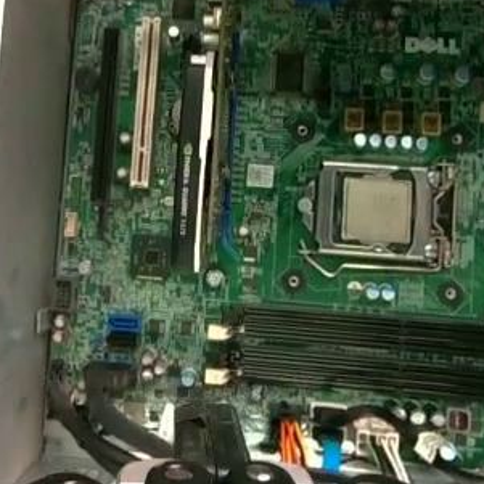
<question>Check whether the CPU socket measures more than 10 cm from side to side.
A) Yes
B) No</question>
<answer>B</answer>
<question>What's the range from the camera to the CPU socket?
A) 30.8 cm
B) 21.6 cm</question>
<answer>A</answer>
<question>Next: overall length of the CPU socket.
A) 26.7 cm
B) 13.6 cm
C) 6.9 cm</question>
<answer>C</answer>
